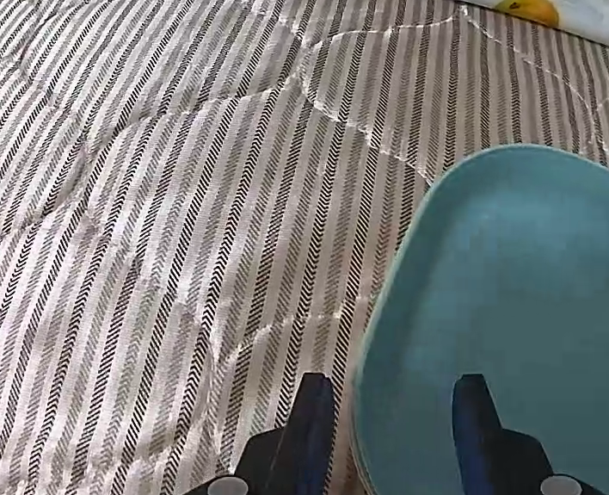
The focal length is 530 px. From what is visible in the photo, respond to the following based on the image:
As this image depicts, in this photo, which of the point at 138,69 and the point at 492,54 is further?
the point at 492,54

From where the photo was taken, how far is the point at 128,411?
0.16m

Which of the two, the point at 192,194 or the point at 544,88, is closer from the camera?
the point at 192,194

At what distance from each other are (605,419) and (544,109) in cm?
15.4

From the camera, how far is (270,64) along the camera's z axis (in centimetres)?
23.7

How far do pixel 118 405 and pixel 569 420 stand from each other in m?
0.15

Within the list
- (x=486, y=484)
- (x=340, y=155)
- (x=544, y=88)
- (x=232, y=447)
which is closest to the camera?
(x=486, y=484)

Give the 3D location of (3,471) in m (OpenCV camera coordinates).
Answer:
(-0.105, 0.073, 0.147)

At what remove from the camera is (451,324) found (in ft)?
0.55

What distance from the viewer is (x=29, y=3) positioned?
0.846 feet

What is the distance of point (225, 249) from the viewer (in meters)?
0.19

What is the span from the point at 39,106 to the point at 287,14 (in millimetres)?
133

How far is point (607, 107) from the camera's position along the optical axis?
9.51 inches

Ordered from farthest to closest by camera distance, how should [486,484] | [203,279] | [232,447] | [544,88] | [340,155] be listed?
[544,88], [340,155], [203,279], [232,447], [486,484]

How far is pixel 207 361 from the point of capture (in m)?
0.17

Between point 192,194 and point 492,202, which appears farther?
point 192,194

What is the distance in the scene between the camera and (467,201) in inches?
6.84

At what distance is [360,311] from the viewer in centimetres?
18.3

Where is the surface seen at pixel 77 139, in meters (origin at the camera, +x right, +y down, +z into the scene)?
(-0.101, -0.047, 0.214)

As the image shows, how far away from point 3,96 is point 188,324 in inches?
6.11

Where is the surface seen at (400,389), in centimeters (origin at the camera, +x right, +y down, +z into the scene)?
(2.8, 4.3, 15.5)

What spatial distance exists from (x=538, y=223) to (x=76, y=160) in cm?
18.7

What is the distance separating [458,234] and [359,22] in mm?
141
